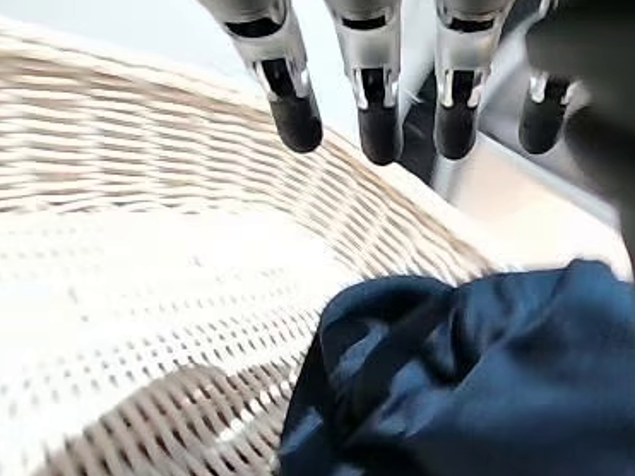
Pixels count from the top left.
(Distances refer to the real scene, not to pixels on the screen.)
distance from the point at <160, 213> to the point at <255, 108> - 7.8 centimeters
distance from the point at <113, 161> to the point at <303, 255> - 10.4 centimeters
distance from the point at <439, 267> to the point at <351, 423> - 12.0 centimeters
